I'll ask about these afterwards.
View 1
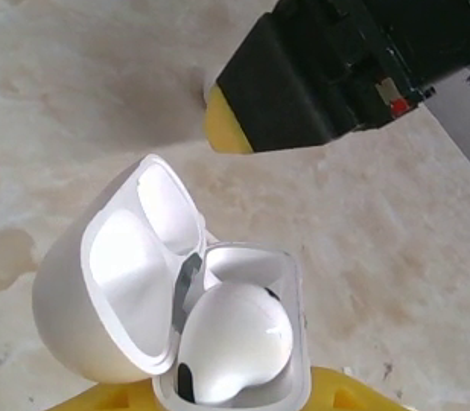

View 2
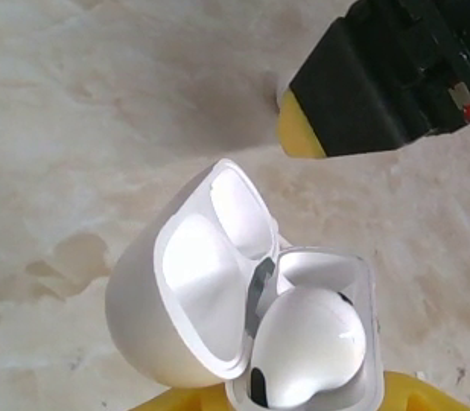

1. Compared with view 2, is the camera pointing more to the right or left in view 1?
Right
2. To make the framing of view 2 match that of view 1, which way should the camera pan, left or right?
Right
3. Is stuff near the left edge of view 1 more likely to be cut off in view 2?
No
